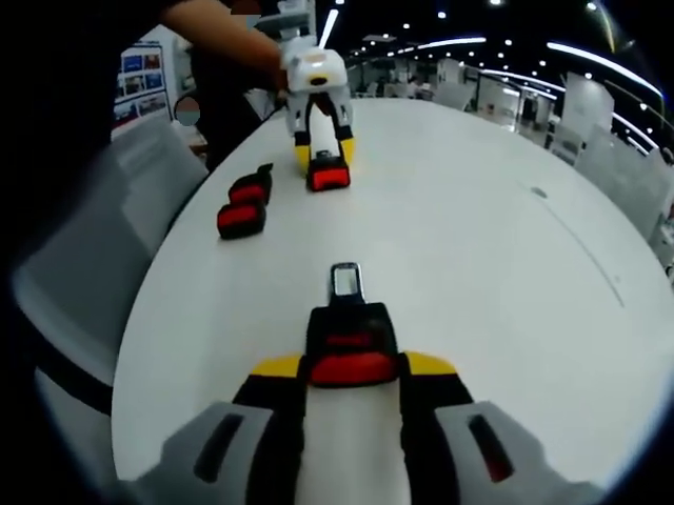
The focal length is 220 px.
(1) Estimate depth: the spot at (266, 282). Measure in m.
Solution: Roughly 0.172 meters
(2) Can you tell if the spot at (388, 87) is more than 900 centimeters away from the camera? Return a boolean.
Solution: False
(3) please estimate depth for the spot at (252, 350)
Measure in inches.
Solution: Roughly 5.1 inches
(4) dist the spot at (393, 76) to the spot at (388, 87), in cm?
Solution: Roughly 97.8 centimeters
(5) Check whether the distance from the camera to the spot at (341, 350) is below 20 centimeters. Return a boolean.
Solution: True
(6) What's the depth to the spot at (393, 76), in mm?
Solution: Roughly 4337 millimeters
